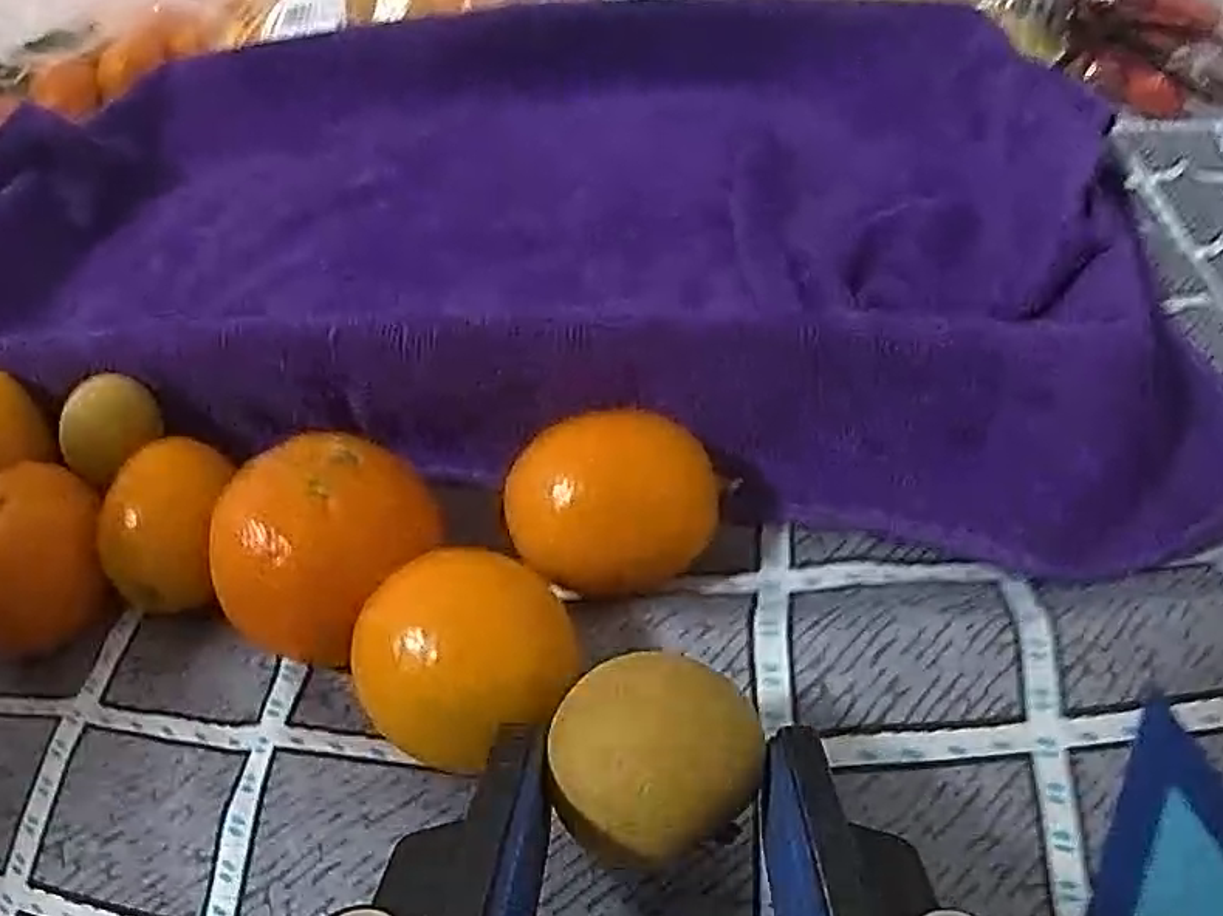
To make space for a caption beside the orange near 466,655, away from the small yellow-green fruit near 654,755, should the image be padded on the right or left edge?
Answer:
Left.
If a gripper meant to grasp the leftmost of the small yellow-green fruit near 654,755 or the orange near 466,655 in the image slipped onto the other one, which did it end up grasping?
Answer:
The small yellow-green fruit.
